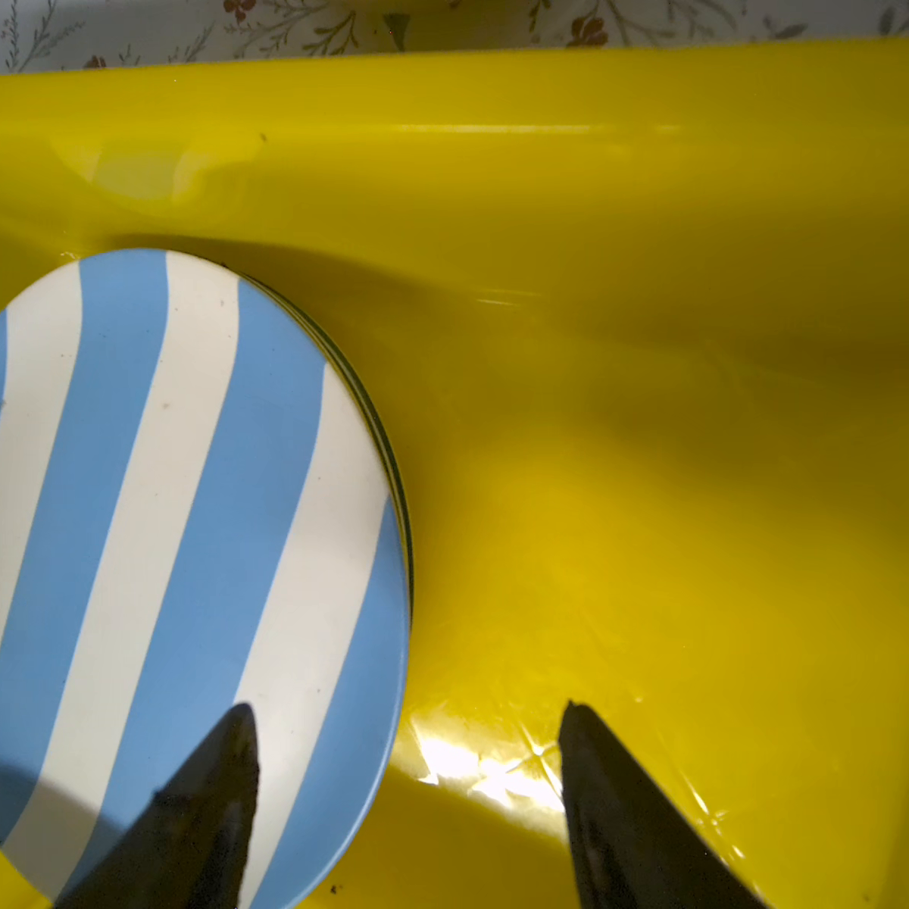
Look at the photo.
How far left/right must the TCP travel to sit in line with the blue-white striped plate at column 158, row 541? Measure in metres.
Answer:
0.079 m to the left
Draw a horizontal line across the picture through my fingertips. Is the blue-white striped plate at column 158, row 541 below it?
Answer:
No
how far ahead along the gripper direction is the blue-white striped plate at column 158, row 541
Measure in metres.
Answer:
About 0.071 m
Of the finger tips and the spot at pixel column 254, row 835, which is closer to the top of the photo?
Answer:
The finger tips
